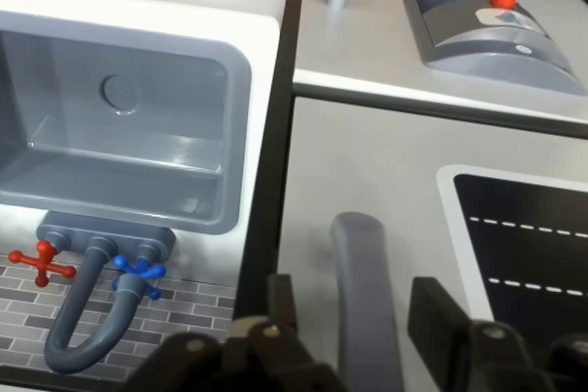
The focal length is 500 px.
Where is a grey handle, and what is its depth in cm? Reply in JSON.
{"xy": [370, 367], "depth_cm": 13.7}
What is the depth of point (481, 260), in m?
0.21
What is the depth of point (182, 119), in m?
0.49
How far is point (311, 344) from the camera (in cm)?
17.3
